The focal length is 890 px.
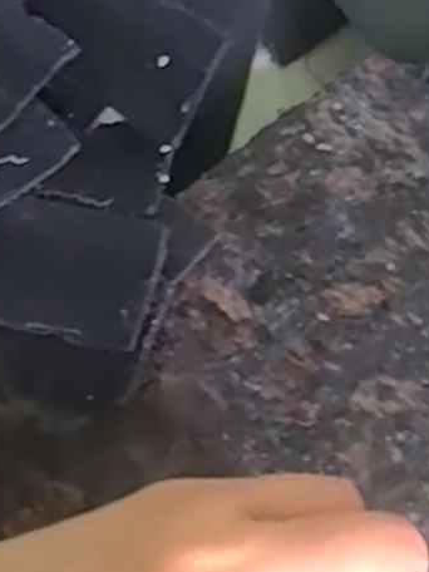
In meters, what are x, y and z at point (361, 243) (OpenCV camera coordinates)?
(0.041, -0.012, 0.244)

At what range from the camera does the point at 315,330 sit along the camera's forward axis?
239mm

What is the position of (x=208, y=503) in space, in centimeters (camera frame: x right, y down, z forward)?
(-0.1, 4.4, 18.4)

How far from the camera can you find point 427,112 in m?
0.25

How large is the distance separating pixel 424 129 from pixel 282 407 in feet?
0.29

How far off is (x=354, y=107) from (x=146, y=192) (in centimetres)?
6.6

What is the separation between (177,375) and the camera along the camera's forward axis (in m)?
0.24

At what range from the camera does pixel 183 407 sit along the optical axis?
23.7 cm

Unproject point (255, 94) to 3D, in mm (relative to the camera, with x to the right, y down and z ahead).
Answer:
(13, -63, 288)

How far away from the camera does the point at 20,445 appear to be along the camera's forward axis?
238mm

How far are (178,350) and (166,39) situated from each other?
85 millimetres

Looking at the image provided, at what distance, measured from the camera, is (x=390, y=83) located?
0.26 metres

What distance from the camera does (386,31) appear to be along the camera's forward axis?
275mm

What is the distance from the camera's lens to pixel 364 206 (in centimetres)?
24.7

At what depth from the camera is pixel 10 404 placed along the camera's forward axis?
0.795 ft
